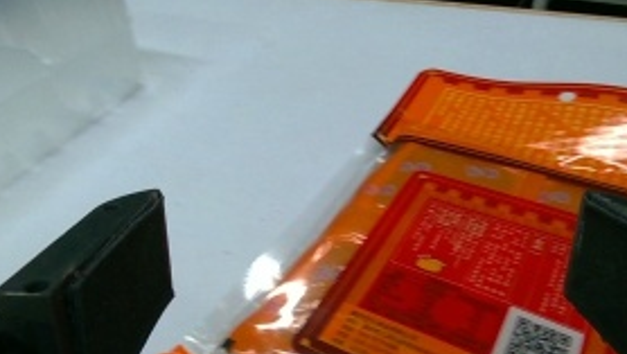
does point column 449, row 228 exceed 32 centimetres in distance from the camera
Format: JSON Answer: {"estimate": false}
What's the range from the camera to point column 253, row 228? Answer in cm. Format: JSON Answer: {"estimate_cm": 25.2}
Is point column 607, row 116 less than 50 centimetres out from the lens? Format: JSON Answer: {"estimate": true}
What's the distance to point column 195, row 122 from the camera position? Answer in cm. Format: JSON Answer: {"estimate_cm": 33.9}
Give the depth of point column 528, row 269 relative to the camera. Answer in cm. Format: JSON Answer: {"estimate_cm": 18.5}
What's the z-distance of point column 470, row 145 from the camera? Answer in cm. Format: JSON Answer: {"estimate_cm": 26.0}
Is point column 50, row 98 out past 60 centimetres from the camera? Format: JSON Answer: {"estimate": false}
Q: distance between point column 470, row 145 and point column 528, row 269? Answer in cm. Format: JSON Answer: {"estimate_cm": 9.1}
